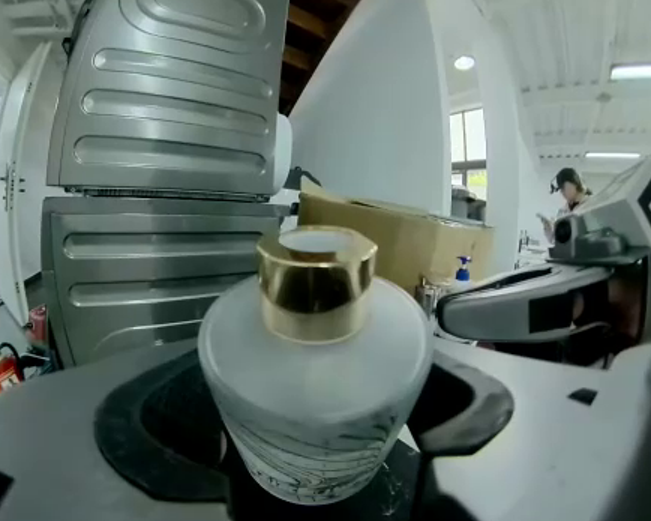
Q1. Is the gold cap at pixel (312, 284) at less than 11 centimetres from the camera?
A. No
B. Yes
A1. B

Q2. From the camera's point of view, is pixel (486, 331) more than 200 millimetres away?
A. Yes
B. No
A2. B

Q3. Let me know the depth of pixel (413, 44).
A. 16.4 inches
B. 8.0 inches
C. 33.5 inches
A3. C

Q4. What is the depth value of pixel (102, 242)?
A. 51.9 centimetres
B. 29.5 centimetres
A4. B

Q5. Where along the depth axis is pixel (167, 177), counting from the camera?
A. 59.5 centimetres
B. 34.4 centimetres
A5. B

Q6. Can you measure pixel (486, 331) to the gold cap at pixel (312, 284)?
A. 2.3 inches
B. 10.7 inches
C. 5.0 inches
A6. C

